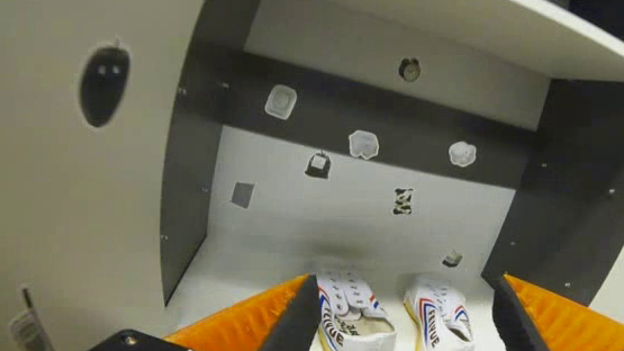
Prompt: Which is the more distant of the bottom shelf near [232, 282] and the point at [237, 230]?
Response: the point at [237, 230]

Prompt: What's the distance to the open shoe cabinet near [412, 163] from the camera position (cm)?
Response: 51.5 centimeters

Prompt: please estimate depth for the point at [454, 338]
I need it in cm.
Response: 32.9 centimeters

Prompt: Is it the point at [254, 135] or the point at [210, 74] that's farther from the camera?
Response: the point at [254, 135]

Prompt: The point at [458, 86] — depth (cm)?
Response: 47.3 centimeters

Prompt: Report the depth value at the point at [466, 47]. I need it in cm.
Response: 45.3 centimeters

